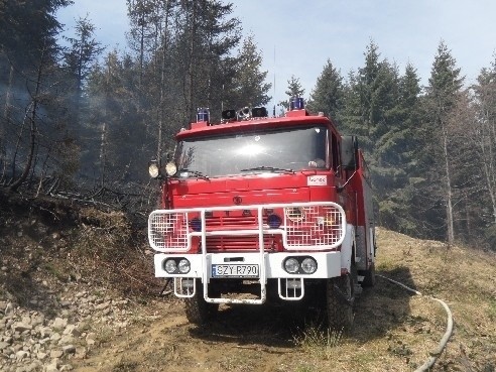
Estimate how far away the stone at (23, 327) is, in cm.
583.8
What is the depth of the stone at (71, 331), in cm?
597.3
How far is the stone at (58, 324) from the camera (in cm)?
620.3
